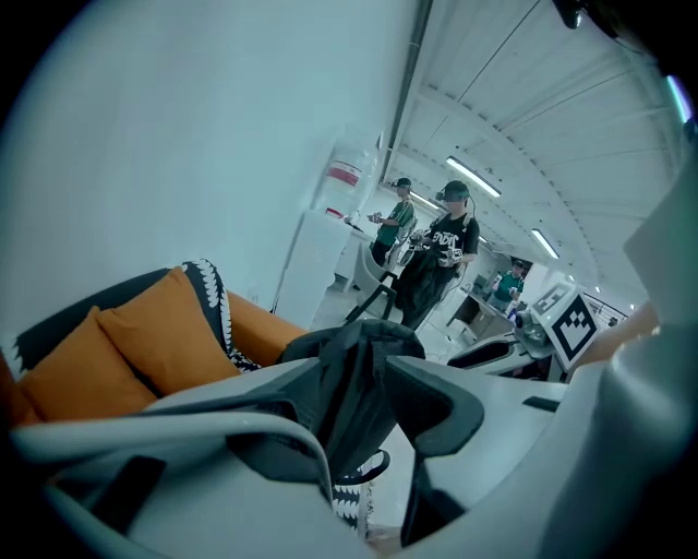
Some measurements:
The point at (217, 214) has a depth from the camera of 0.37m.
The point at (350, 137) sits 0.80m from the camera.
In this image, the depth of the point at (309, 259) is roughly 0.99m.
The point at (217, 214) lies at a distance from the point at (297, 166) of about 0.43m.
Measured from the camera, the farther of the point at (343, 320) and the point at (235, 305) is the point at (343, 320).
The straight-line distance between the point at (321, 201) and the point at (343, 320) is 1.12m.
